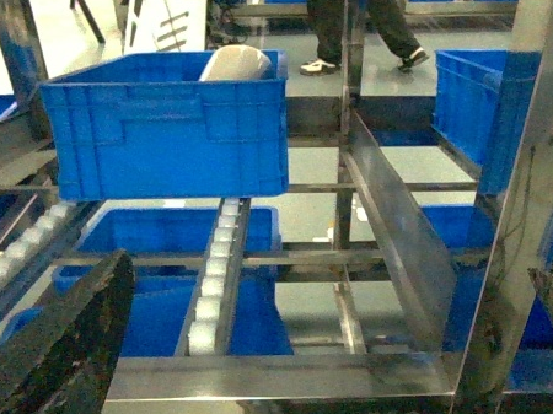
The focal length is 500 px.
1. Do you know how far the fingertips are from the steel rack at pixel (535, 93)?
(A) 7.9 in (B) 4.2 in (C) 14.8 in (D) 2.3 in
A
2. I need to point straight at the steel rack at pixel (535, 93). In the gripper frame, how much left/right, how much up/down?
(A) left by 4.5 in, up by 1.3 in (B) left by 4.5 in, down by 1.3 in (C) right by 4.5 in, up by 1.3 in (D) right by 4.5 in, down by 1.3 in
D
